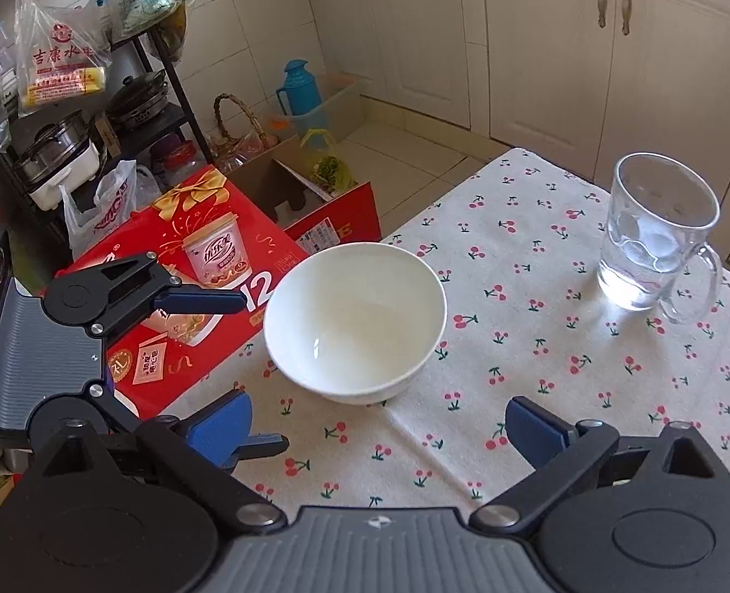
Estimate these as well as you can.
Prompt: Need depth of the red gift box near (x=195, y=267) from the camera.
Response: 41.5 centimeters

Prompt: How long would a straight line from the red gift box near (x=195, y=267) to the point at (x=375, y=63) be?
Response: 129.6 centimeters

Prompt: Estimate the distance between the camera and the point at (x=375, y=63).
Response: 136.9 centimeters

